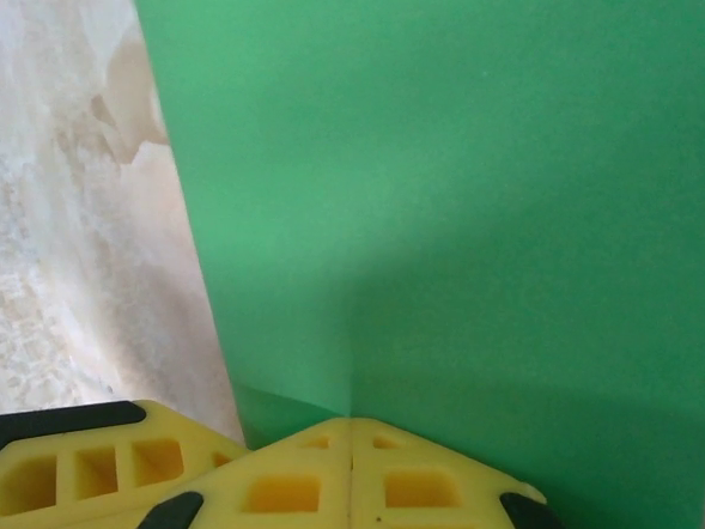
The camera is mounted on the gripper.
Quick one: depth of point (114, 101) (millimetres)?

122

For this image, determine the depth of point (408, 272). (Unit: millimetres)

74

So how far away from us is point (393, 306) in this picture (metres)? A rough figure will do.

0.08

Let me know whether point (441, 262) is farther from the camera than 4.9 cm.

Yes

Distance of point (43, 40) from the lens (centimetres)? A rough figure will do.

14

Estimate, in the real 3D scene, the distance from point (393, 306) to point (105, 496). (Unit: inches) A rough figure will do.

2

